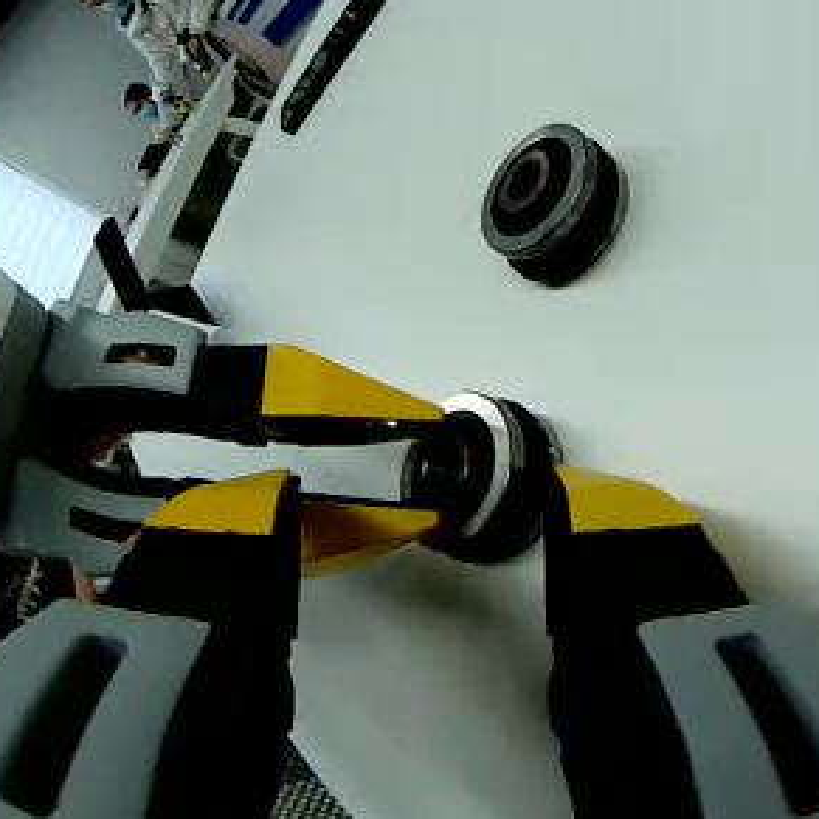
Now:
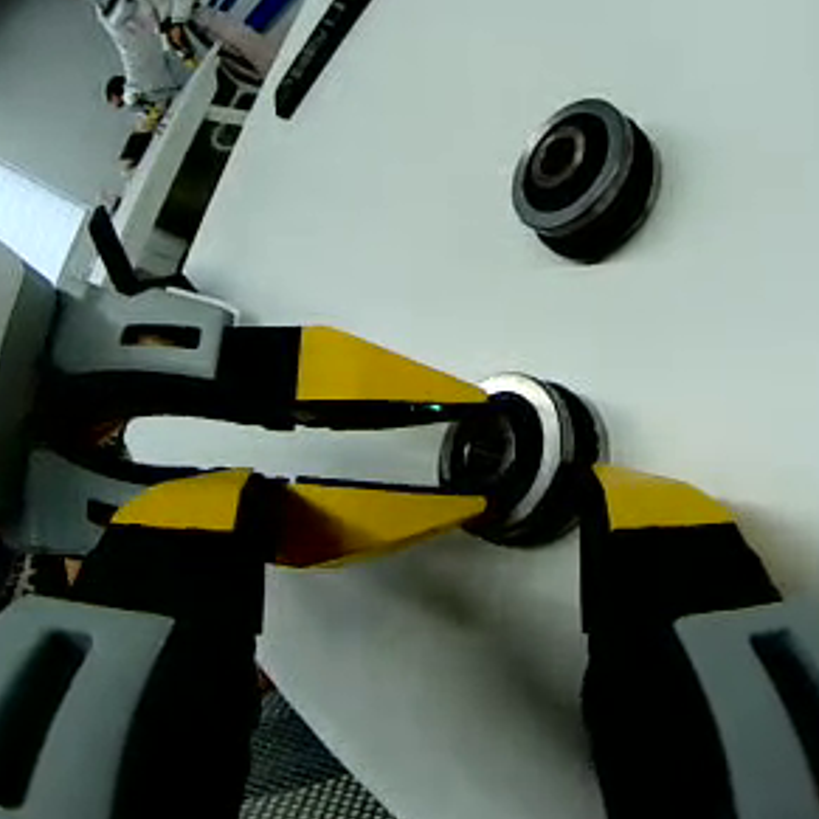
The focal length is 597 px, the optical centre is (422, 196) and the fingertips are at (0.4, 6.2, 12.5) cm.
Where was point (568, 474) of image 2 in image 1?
[519, 488]
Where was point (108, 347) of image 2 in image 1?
[93, 365]
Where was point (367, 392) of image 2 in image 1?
[325, 408]
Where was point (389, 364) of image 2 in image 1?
[348, 381]
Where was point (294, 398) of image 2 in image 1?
[258, 413]
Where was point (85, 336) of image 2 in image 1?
[73, 354]
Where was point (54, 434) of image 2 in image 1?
[42, 445]
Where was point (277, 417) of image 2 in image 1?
[248, 433]
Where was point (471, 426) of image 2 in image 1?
[430, 443]
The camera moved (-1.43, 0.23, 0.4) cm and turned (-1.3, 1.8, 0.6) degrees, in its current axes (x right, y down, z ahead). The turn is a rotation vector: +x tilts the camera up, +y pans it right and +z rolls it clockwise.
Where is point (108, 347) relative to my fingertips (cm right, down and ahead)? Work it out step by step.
Match in image 1: (93, 365)
Lens distortion: too large to triangulate
Estimated depth ≈ 14.7 cm
Right of the camera ≈ -8.8 cm
Down from the camera ≈ 4.2 cm
From the fingertips = (right, down, depth) - fingertips = (-8.8, 4.2, 14.7) - (0.4, 6.2, 12.5) = (-9.2, -2.0, 2.2) cm
If I closed now, would that point be between the fingertips? no
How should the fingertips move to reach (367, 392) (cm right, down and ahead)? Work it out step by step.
Match in image 1: (325, 408)
Lens distortion: small
With the camera's turn undone = (325, 408) rotated by (1.3, -1.8, -0.6) degrees = (309, 395)
Parallax in x = 309 - 367 = -58 px
Pixels from centre = 309 - 422 = -113 px
Depth = (focal length × move right - pixels from centre × move ahead) / parallax = (597 × (-1.43) - (-113) × 0.4) / (-58) = (-853.71 - (-45.2)) / (-58) = -808.51 / (-58) = 13.9 cm
Right of the camera ≈ -1.3 cm
Down from the camera ≈ 4.8 cm
From the fingertips = (right, down, depth) - fingertips = (-1.3, 4.8, 13.9) - (0.4, 6.2, 12.5) = (-1.7, -1.4, 1.4) cm
If I closed now, would that point be between the fingertips? maybe
